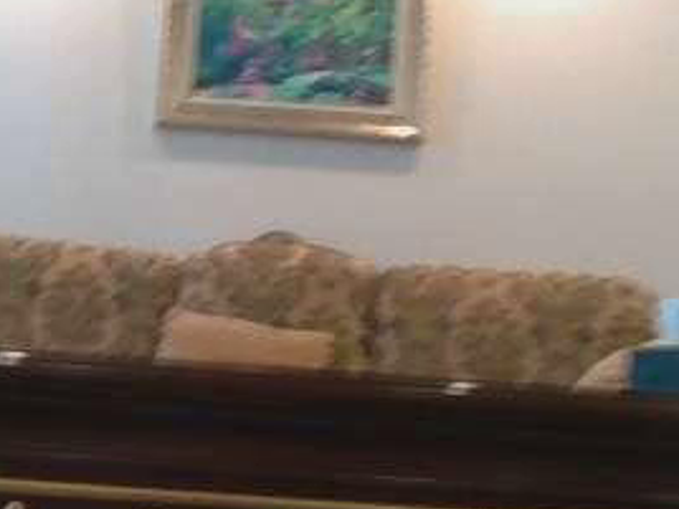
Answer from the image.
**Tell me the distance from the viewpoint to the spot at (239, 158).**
121.4 inches

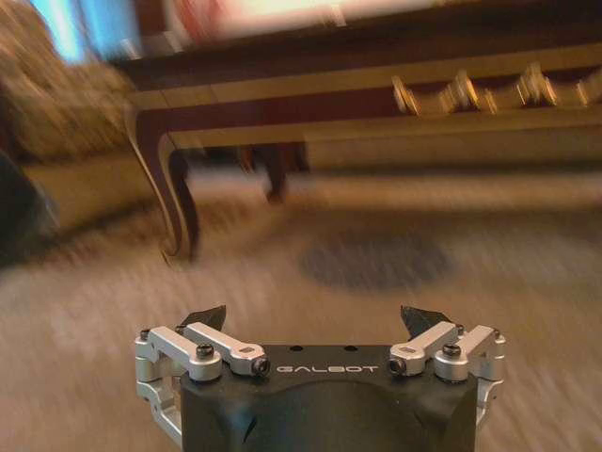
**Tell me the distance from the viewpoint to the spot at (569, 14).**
20.7 inches

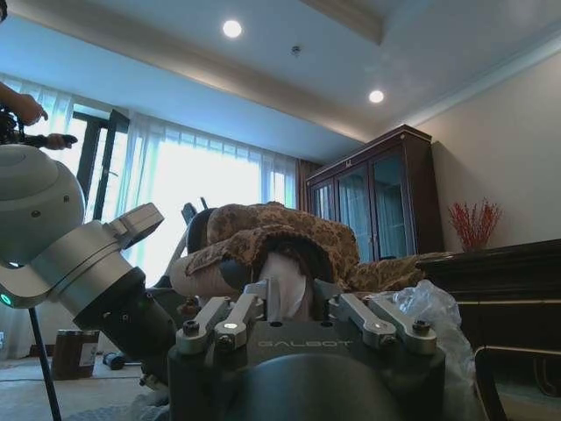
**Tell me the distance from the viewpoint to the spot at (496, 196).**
112.1 inches

